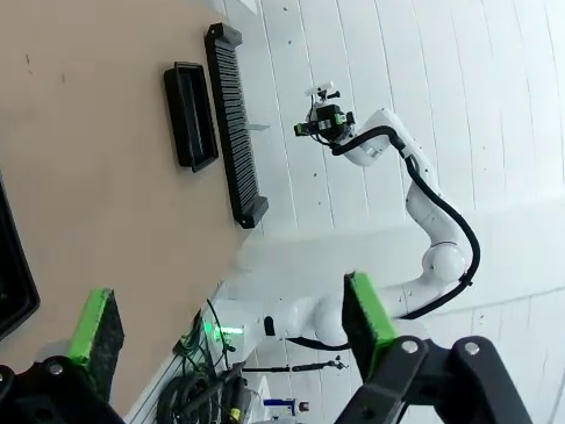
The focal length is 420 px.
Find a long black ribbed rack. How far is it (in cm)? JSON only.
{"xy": [222, 38], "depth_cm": 92.5}
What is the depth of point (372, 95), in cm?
198.8
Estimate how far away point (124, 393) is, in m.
0.444
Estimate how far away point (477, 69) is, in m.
1.819
